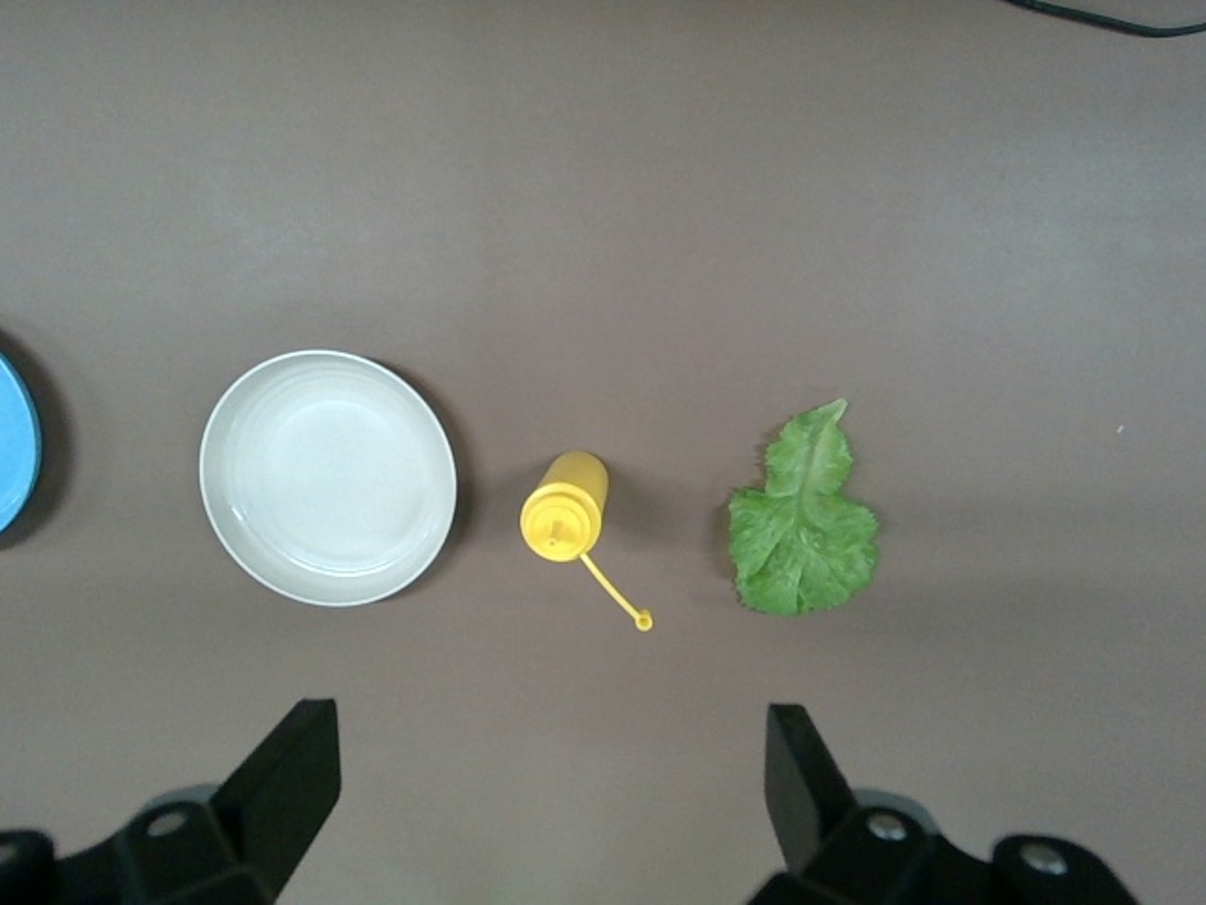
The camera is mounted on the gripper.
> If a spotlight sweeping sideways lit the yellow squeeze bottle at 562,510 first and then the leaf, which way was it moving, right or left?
Right
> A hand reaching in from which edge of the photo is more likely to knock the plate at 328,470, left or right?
Left
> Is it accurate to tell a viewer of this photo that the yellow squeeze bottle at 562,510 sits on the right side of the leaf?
No
